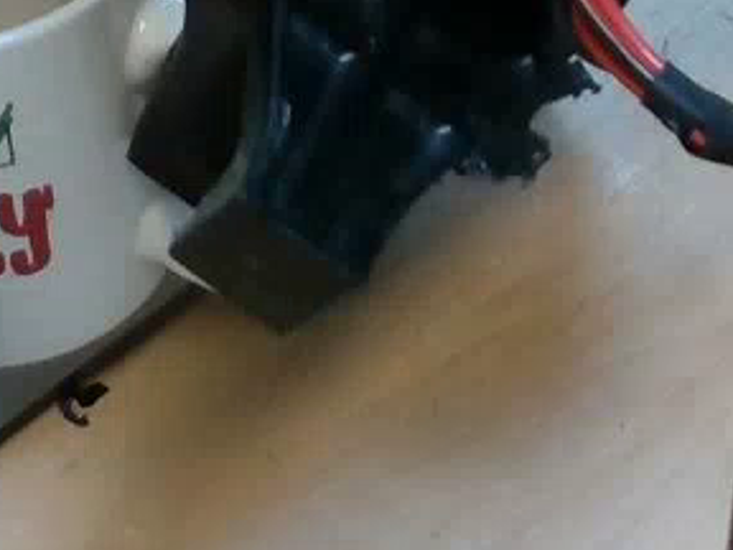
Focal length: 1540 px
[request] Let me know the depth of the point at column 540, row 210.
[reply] approximately 0.44m
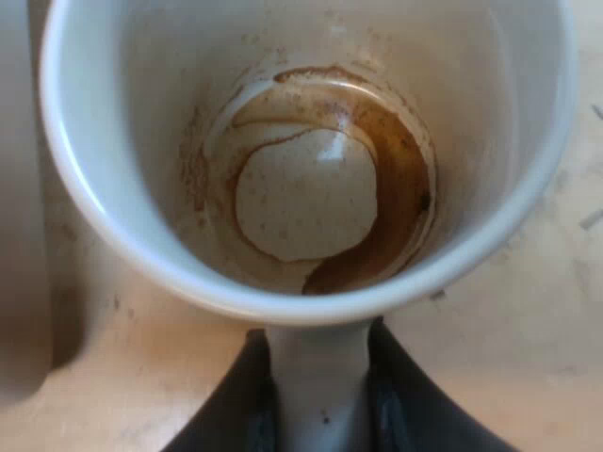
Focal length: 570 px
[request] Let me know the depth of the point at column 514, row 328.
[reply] approximately 0.20m
